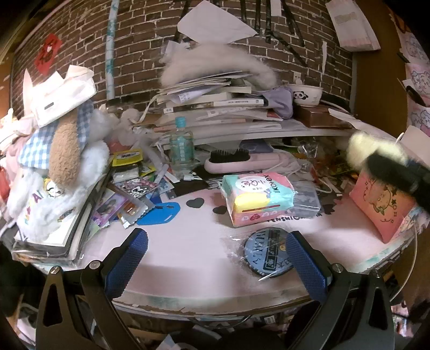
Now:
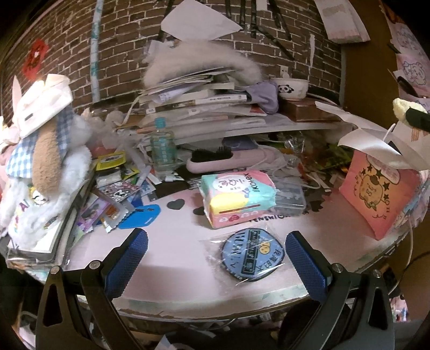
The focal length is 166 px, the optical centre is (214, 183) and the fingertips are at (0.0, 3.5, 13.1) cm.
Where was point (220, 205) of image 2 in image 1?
[244, 204]
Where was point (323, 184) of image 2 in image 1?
[335, 188]
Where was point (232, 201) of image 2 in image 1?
[255, 201]
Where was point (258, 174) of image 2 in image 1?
[278, 176]
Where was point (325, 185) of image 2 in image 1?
[336, 190]
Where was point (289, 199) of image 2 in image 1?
[303, 201]
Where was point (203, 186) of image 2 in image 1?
[225, 185]
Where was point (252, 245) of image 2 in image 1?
[273, 242]
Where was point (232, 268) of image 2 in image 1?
[254, 265]
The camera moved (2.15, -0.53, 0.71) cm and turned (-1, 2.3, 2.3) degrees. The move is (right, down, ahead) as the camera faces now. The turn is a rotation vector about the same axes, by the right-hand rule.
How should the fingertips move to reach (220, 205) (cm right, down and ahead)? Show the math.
Same point in image 1: (244, 204)
Lens distortion: small
Corrected for the turn = (244, 204) rotated by (1, -2.3, -2.3) degrees = (238, 200)
Parallax in x = 238 − 220 = 18 px
Pixels from centre = 238 − 214 = 24 px
Depth = (focal length × move right − pixels from centre × move ahead) ÷ parallax = (166 × 2.15 − 24 × 0.71) ÷ 18 = (356.9 − 17.04) ÷ 18 = 339.86 ÷ 18 = 18.9 cm
Right of the camera = (x − centre x) × depth ÷ focal length = (220 − 214) × 18.9 ÷ 166 = 0.7 cm
Down from the camera = (y − centre y) × depth ÷ focal length = (205 − 183) × 18.9 ÷ 166 = 2.5 cm
Offset = (right, down, depth) − fingertips = (0.7, 2.5, 18.9) − (0.0, 3.5, 13.1) = (0.7, -1.0, 5.8) cm
Between the fingers? no
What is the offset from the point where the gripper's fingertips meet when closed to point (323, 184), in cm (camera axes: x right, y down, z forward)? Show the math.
Same point in image 1: (335, 188)
Lens distortion: too large to triangulate
Depth by eye ≈ 28.2 cm
Right of the camera ≈ 22.0 cm
Down from the camera ≈ 0.1 cm
Offset = (right, down, depth) − fingertips = (22.0, 0.1, 28.2) − (0.0, 3.5, 13.1) = (22.0, -3.4, 15.1) cm
Between the fingers? no
